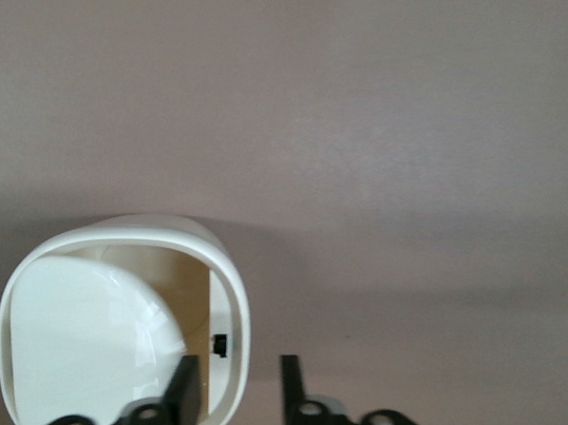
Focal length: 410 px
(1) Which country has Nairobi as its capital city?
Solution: Nairobi is the capital of Kenya.
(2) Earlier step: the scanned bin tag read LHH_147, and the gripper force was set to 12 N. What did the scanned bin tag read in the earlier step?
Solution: LHH_147
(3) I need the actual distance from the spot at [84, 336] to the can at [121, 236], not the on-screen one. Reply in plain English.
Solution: Straight-line distance, the spot at [84, 336] to the can at [121, 236]: 0.056 metres.
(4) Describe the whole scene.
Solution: A glossy, rounded object with a white rim sits at the lower left, with a smooth white panel and a tan, shadowed opening inside it. Two dark gripper fingers reach in from the bottom edge. The rest of the view is a plain greyish-brown surface with soft shadows.
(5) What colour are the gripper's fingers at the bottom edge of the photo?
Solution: The gripper's fingers are black.
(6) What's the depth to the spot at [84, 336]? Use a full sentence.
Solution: Relative to the camera, the spot at [84, 336] sits at a depth of 0.207 metres.
